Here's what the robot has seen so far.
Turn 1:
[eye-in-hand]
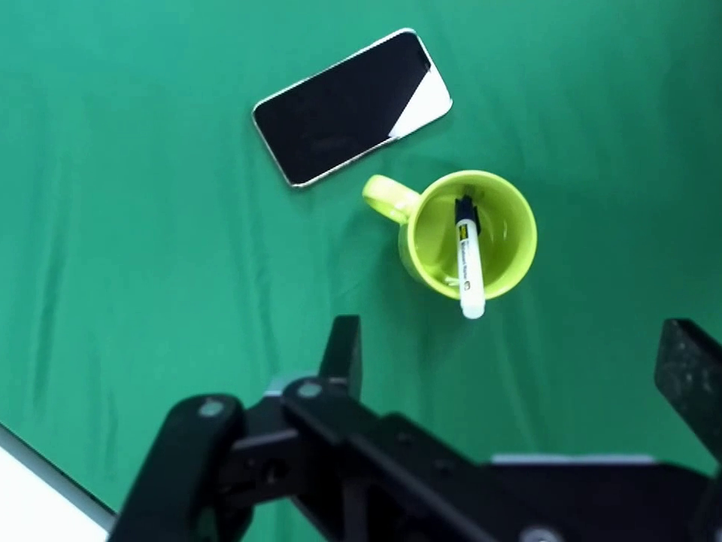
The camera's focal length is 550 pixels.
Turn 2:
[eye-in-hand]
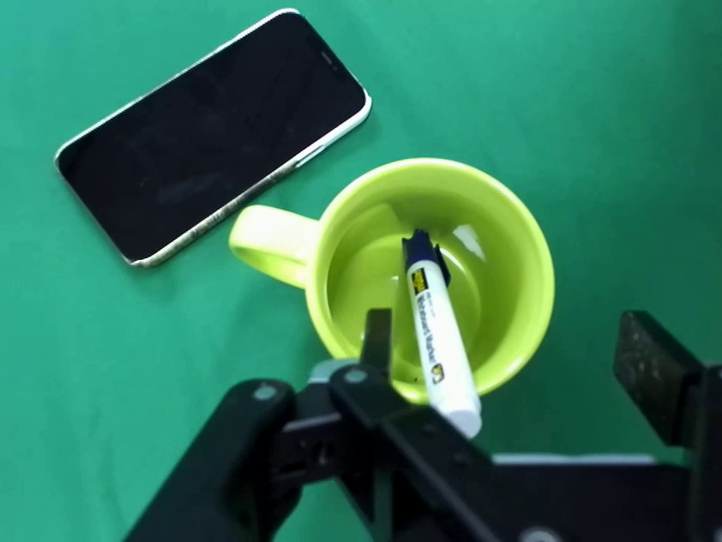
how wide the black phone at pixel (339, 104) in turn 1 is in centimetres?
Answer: 7.3
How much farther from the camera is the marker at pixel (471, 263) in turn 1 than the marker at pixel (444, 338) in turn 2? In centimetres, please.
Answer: 17.7
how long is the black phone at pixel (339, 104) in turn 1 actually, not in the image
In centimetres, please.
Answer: 14.9
